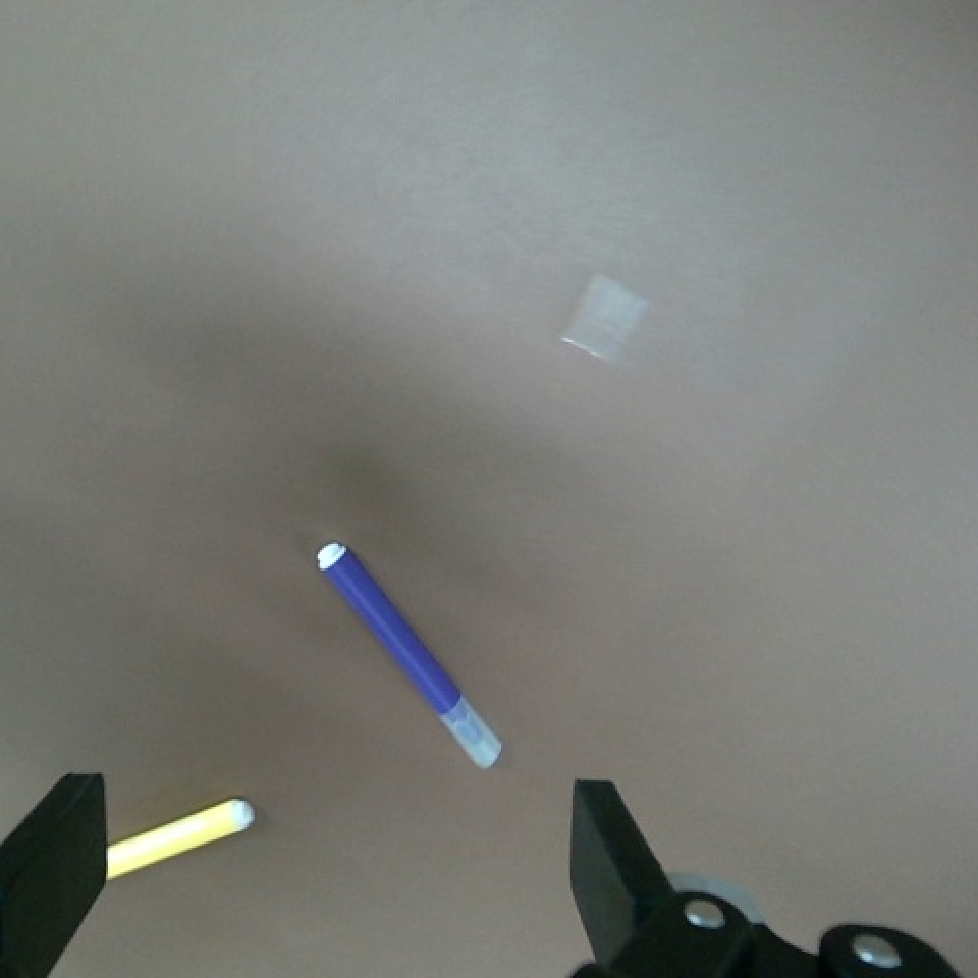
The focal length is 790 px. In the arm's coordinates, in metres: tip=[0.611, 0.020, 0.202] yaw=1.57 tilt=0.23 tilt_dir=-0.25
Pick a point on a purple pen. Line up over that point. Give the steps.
Purple pen: at (337, 561)
Spot straight below the gripper: (393, 496)
Error right in the image ≈ -0.026 m
Error up in the image ≈ -0.029 m
Image right, in the arm's axes = (cos(yaw), sin(yaw)) = (cos(1.57), sin(1.57)) = (0.001, 1.000)
Image up, in the arm's axes = (-sin(yaw), cos(yaw)) = (-1.000, 0.001)
Move = error right × image right + error up × image up = -0.026 × (0.001, 1.000) + (-0.029) × (-1.000, 0.001) = (0.029, -0.026) m
New position = tip + move = (0.611, 0.020) + (0.029, -0.026) = (0.640, -0.006) m
Length of the move = √(0.029² + (-0.026)²) = 0.039 m
Lined up before moving (within 0.02 m)? 0.039 ≥ 0.02, so no
